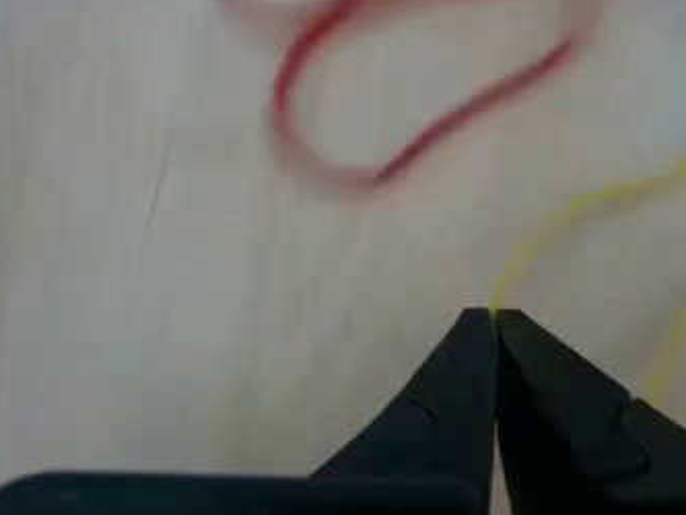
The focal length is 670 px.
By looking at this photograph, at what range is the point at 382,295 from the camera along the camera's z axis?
0.397ft

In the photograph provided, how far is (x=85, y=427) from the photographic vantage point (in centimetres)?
12.6

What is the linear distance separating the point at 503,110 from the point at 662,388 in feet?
0.19

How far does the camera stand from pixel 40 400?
0.13 m

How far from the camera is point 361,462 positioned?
0.202 feet

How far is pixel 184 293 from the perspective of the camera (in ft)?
0.42

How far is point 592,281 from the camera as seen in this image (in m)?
0.12

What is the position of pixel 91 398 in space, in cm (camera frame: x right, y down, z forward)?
(-4.5, 2.5, 12.7)

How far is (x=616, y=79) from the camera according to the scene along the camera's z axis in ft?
0.39

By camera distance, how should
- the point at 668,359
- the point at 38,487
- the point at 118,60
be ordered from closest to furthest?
the point at 38,487, the point at 668,359, the point at 118,60

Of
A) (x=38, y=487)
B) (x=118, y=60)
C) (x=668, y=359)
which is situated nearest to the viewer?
(x=38, y=487)

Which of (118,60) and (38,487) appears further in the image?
(118,60)

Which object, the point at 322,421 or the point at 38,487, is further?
the point at 322,421

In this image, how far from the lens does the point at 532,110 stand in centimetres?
12.2

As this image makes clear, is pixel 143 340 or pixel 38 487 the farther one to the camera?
pixel 143 340

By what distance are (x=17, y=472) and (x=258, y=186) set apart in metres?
0.07

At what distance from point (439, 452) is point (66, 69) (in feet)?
0.37

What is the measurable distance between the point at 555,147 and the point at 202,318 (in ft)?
0.24

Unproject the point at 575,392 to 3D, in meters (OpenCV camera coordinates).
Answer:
(0.026, 0.015, 0.074)

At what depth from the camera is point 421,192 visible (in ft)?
0.40

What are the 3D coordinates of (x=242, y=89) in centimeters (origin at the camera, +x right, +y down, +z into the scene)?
(-1.9, -3.3, 13.2)

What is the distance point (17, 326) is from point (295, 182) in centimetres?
5.8
